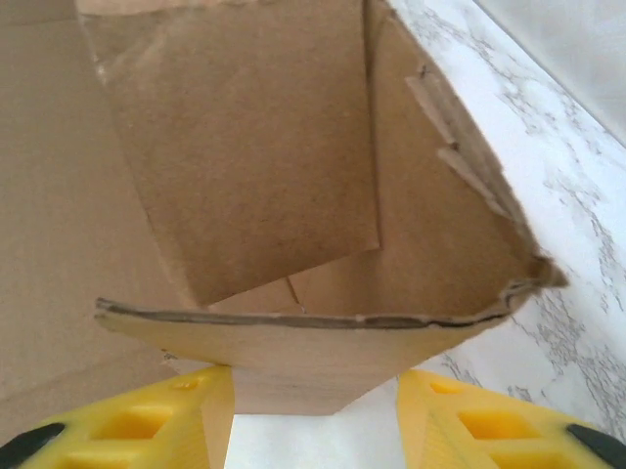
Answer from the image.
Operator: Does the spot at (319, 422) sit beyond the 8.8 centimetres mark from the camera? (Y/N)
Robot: Y
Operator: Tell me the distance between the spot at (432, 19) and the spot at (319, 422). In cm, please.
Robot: 35.0 centimetres
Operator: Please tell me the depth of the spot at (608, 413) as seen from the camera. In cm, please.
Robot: 19.6 centimetres
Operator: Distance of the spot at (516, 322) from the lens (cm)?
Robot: 21.4 centimetres
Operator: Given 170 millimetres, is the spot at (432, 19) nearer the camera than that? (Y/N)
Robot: N
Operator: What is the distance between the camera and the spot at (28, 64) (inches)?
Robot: 10.5 inches
